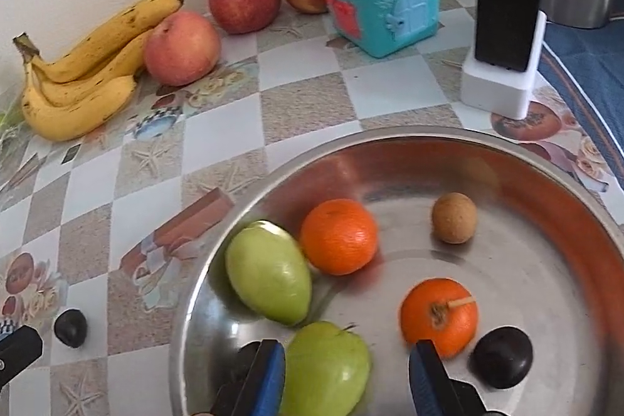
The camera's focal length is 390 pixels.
Query: Which way would you flick the green fruit @ (327, 375), right or left from the camera's view, to shrink its gap to the dark plum?
Result: right
Query: To crop this photo so the dark plum is cut out but the green fruit @ (327, 375) stays in, which side should be trimmed: left or right?
Result: right
Query: To slide the steel bowl @ (545, 222) to the horizontal centre of the photo, which way should it move, right or left?
Result: left
